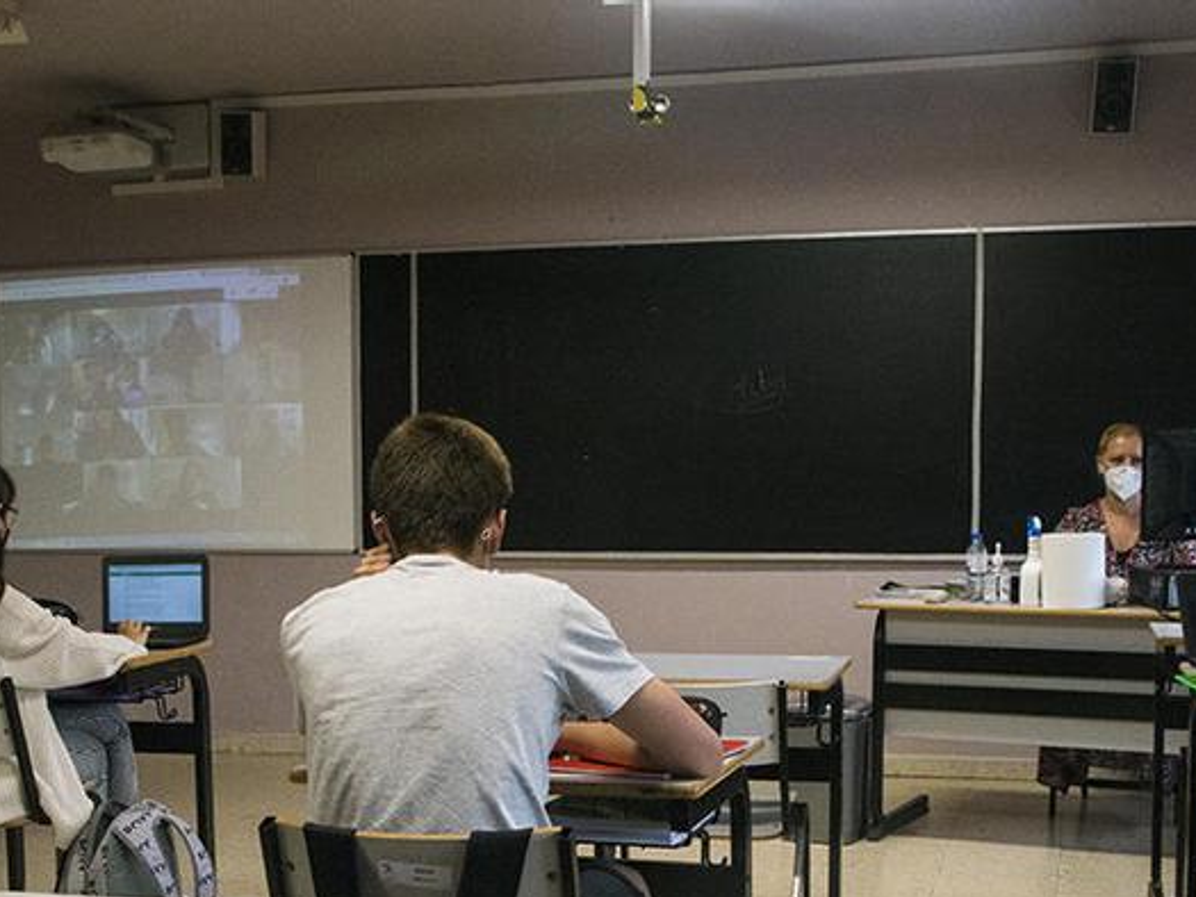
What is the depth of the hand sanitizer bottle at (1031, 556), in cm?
500.0
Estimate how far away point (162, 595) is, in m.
4.465
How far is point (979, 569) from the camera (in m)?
5.291
